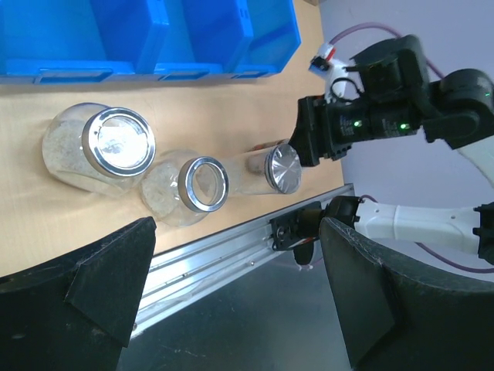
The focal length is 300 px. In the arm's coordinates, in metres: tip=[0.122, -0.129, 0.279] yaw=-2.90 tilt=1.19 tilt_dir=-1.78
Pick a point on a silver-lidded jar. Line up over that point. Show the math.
Silver-lidded jar: at (98, 146)
Going straight down, the gripper lands at: (61, 222)
Offset right in the picture ≈ -0.002 m
Offset up in the picture ≈ 0.070 m
Picture right, in the arm's axes = (cos(yaw), sin(yaw)) = (cos(-2.90), sin(-2.90)) = (-0.971, -0.239)
Picture up, in the arm's axes = (-sin(yaw), cos(yaw)) = (0.239, -0.971)
Move = offset right × picture right + offset up × picture up = -0.002 × (-0.971, -0.239) + 0.070 × (0.239, -0.971) = (0.019, -0.067) m
Target = tip + move = (0.122, -0.129) + (0.019, -0.067) = (0.141, -0.196) m
Distance to move = √(0.019² + (-0.067)²) = 0.070 m
Lined up to begin with (within 0.02 m)? 0.070 ≥ 0.02, so no
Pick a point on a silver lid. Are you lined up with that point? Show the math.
Silver lid: at (119, 146)
Going straight down, the gripper lands at: (61, 222)
Offset right in the picture ≈ 0.017 m
Offset up in the picture ≈ 0.073 m
Picture right, in the arm's axes = (cos(yaw), sin(yaw)) = (cos(-2.90), sin(-2.90)) = (-0.971, -0.239)
Picture up, in the arm's axes = (-sin(yaw), cos(yaw)) = (0.239, -0.971)
Move = offset right × picture right + offset up × picture up = 0.017 × (-0.971, -0.239) + 0.073 × (0.239, -0.971) = (0.001, -0.075) m
Target = tip + move = (0.122, -0.129) + (0.001, -0.075) = (0.123, -0.204) m
Distance to move = √(0.001² + (-0.075)²) = 0.075 m
Lined up (within 0.02 m)? 0.075 ≥ 0.02, so no
